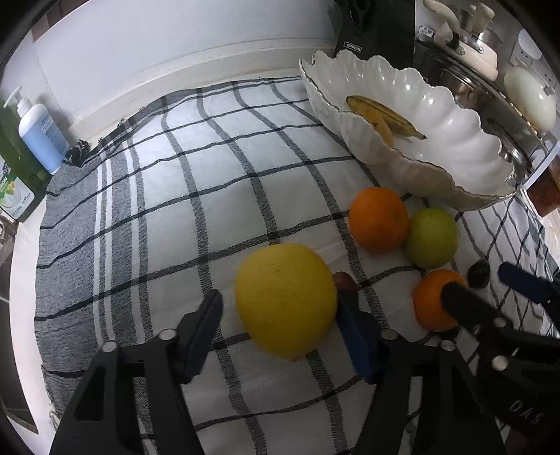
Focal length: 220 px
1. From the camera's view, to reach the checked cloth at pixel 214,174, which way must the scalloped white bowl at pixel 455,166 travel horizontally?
Left.
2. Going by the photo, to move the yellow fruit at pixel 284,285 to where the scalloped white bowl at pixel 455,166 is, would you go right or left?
Right.
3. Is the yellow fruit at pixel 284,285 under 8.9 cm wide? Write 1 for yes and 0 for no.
1
